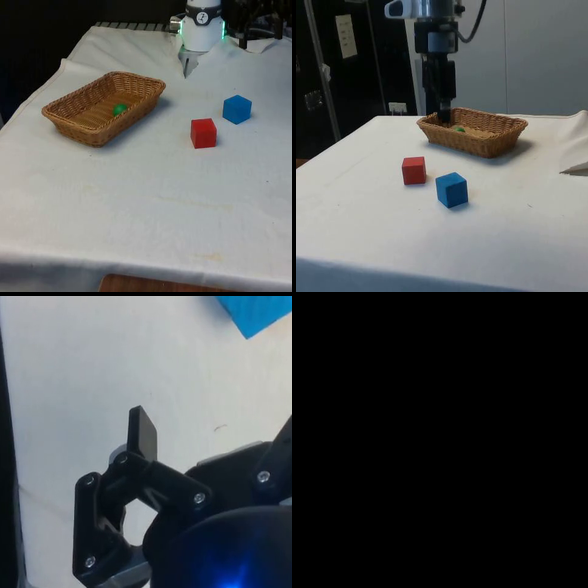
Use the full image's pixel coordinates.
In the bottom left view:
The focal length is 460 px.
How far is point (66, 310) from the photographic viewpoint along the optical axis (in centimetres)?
44.2

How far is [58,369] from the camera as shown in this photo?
48.0cm

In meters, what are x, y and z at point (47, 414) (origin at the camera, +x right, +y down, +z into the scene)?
(-0.109, -0.030, 0.517)

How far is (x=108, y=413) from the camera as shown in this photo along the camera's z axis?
19.92 inches

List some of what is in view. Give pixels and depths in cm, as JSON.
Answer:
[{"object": "blue cube", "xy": [255, 296], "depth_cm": 36.3}]

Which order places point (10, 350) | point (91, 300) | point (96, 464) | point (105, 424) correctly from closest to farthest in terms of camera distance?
point (91, 300) → point (10, 350) → point (105, 424) → point (96, 464)

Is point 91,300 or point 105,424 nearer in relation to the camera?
point 91,300

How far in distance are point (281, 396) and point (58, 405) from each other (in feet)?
0.777

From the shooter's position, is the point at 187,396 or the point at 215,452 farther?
the point at 215,452

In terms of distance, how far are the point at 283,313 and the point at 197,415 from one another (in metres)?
0.156

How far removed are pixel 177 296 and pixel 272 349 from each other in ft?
0.342

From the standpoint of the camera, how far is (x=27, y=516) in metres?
0.620

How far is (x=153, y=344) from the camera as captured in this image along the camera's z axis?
45.1cm

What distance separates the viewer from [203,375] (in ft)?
1.526

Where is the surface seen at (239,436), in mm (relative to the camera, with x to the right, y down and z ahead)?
(103, -6, 504)

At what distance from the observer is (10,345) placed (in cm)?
47.2

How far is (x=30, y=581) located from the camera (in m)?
0.707

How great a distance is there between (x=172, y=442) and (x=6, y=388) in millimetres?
189
